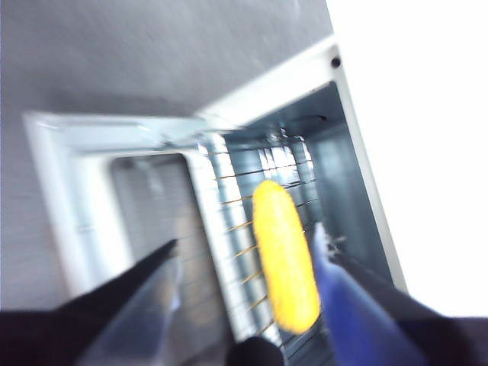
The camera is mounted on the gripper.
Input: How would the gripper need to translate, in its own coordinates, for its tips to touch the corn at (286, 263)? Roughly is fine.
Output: Right by 3 cm, down by 11 cm, forward by 14 cm.
